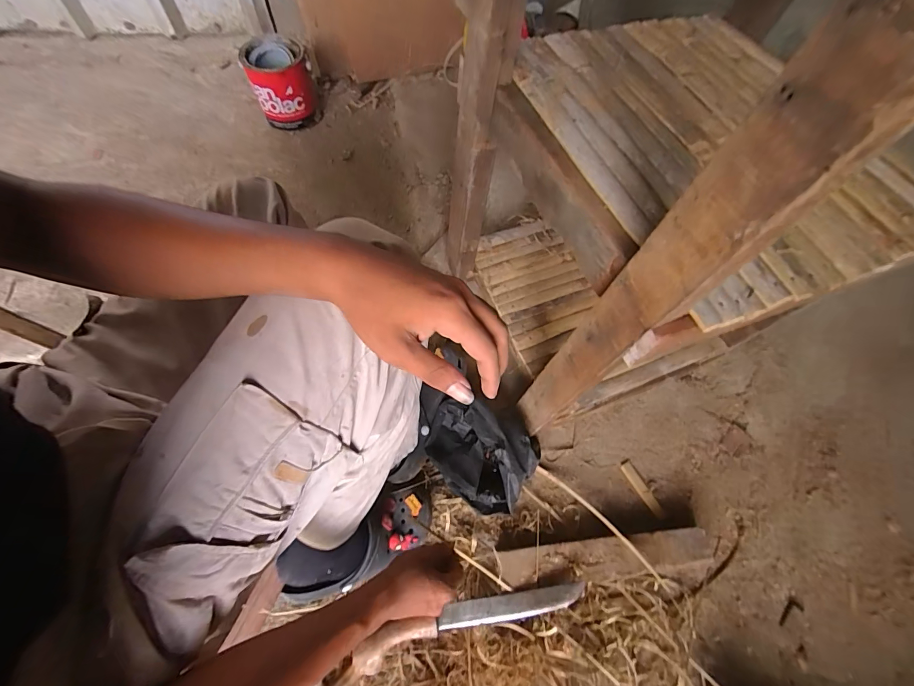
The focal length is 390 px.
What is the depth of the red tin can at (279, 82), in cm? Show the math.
Edges: (265, 35), (295, 130)
Actual size ≈ 26.1 cm
Apparent size = sqrt((295 - 265)^2 + (130 - 35)^2) = 100 px
Distance = focal length * actual size / apparent size = 390 * 26.1 / 100 = 101.8 cm
